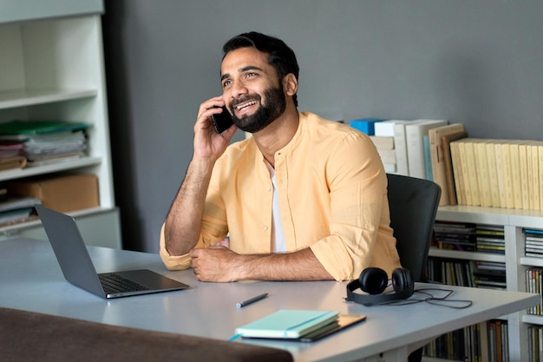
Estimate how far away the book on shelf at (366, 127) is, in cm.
571.1
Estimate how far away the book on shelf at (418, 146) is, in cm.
545.7
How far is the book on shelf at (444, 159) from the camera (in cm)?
536.7
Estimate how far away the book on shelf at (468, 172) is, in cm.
529.2
